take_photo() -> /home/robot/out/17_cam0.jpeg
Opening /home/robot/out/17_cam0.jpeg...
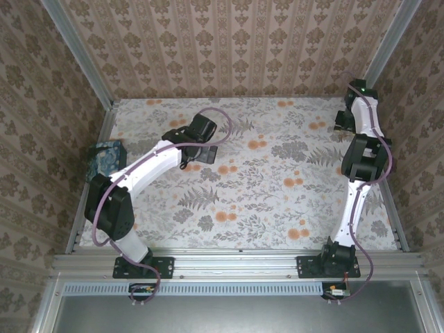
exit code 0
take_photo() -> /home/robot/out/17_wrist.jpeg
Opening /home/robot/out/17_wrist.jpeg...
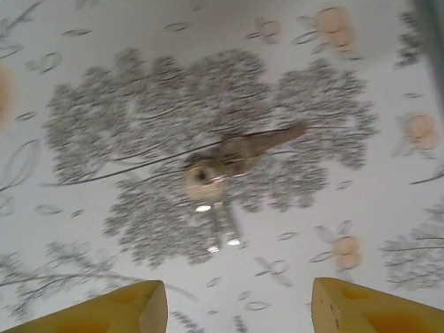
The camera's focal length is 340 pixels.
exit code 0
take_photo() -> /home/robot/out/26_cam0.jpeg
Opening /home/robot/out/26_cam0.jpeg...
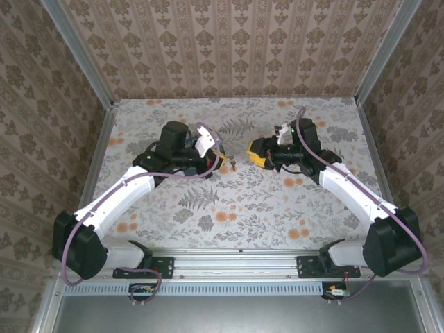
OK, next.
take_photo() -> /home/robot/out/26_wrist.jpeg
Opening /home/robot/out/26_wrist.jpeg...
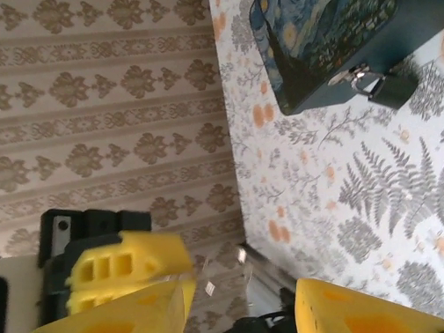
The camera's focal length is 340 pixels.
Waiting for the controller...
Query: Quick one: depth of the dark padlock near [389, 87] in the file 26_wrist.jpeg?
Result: ~27.8 centimetres
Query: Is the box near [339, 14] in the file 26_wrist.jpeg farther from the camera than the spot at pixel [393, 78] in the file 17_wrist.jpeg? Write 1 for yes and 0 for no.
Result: 1
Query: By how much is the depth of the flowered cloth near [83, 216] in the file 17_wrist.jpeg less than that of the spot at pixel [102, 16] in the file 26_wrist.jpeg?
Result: 55.0 centimetres
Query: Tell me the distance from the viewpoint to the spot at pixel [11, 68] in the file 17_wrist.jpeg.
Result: ~12.8 centimetres
